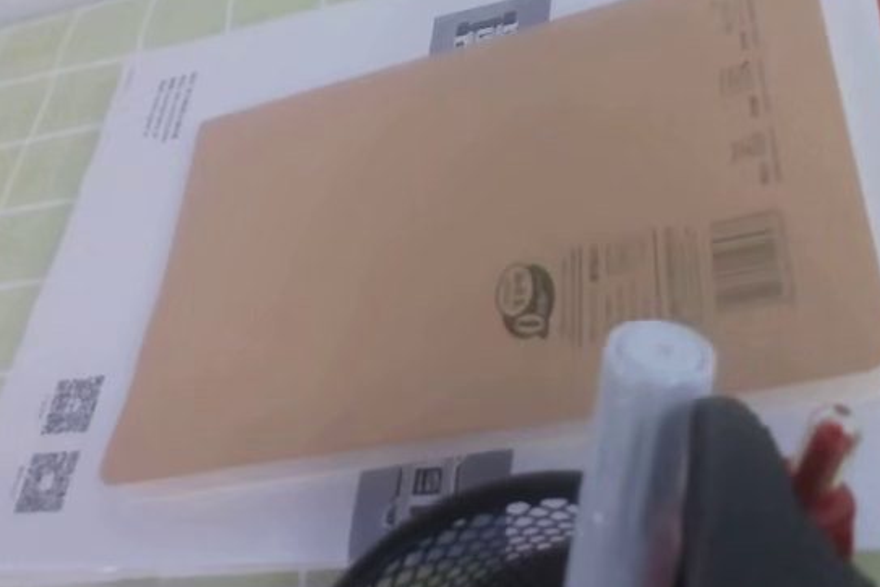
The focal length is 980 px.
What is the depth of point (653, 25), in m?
0.307
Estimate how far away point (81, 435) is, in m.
0.312
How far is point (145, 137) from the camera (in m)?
0.384
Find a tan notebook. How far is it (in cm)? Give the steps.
Position in the image: (472, 235)
Edge pixels: (156, 311), (854, 156)
Apparent span = √((854 - 156)² + (311 - 156)²) = 715 px
Actual span ≈ 21.3 cm
Depth = focal length × actual span / apparent span = 980 × 21.3 / 715 = 29.2 cm
